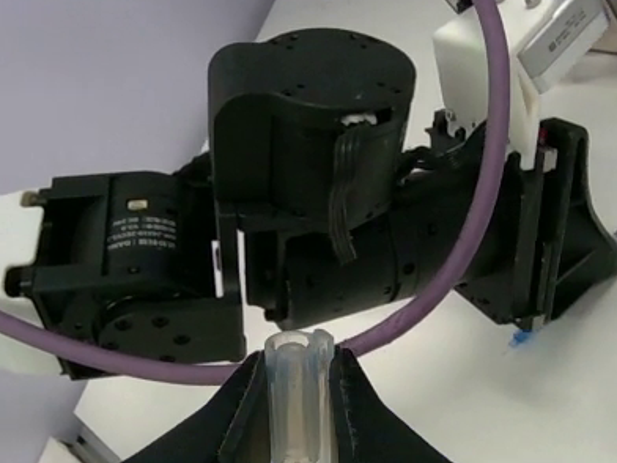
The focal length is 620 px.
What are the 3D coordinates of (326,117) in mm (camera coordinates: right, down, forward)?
(6, -34, 192)

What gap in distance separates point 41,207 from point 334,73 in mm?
127

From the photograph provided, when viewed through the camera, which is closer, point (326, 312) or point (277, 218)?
point (277, 218)

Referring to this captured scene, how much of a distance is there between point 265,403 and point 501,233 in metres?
0.187

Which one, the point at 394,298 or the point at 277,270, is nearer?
the point at 277,270

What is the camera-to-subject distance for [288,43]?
0.699 ft

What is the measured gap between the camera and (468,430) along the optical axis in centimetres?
36.5

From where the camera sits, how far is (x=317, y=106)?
0.190 m

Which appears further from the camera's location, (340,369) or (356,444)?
(340,369)

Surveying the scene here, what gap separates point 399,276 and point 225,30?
2.272 feet

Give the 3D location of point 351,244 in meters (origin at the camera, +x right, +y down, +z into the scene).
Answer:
(0.016, 0.005, 0.234)

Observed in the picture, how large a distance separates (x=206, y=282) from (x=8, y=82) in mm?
586

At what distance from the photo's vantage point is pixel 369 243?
250mm

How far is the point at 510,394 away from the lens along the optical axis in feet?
1.173

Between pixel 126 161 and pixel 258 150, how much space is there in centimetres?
62.8

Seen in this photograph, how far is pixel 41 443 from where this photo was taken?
749 mm

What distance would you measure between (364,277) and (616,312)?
172 mm

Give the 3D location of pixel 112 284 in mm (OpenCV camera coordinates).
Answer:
(-68, 19, 218)

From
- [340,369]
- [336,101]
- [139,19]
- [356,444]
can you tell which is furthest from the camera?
[139,19]

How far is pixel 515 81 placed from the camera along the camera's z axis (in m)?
0.235

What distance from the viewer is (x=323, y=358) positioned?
0.132 metres

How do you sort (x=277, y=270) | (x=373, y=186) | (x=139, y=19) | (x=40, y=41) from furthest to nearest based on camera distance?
(x=139, y=19), (x=40, y=41), (x=277, y=270), (x=373, y=186)

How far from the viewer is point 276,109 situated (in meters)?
0.196
